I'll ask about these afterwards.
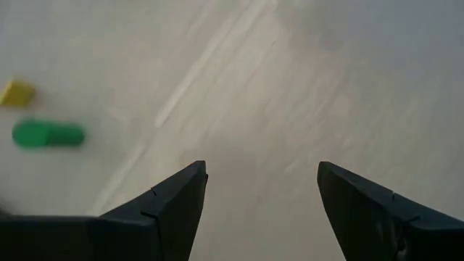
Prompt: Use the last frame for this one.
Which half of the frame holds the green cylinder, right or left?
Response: left

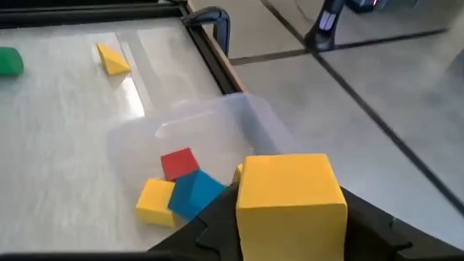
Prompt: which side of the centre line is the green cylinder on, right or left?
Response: left

